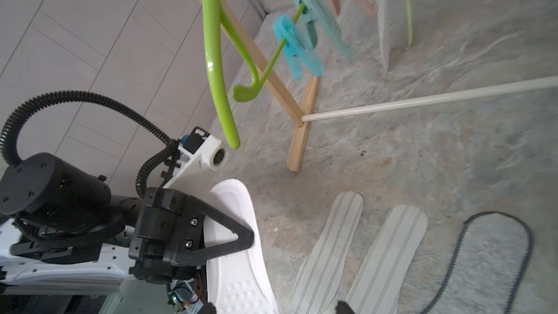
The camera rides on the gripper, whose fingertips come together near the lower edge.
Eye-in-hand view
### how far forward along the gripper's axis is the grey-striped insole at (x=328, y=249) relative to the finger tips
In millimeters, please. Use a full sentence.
Measured along the approach axis, the fingertips are short of the grey-striped insole at (x=328, y=249) by 235 millimeters.

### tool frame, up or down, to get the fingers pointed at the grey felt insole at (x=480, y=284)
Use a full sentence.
In the tool frame, pointing straight at the grey felt insole at (x=480, y=284) requires the gripper to move down.

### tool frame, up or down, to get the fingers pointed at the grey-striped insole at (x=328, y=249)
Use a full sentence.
In the gripper's own frame, pointing straight at the grey-striped insole at (x=328, y=249) requires the gripper to move down.

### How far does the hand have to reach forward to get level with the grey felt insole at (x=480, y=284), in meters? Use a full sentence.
In the gripper's forward direction, the gap from the tips to the grey felt insole at (x=480, y=284) measures 0.127 meters.

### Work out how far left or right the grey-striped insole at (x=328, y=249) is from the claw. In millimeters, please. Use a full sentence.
The lateral offset of the grey-striped insole at (x=328, y=249) from the gripper fingertips is 95 millimeters to the right.

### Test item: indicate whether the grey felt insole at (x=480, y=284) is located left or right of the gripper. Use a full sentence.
Relative to my fingers, the grey felt insole at (x=480, y=284) is on my right.

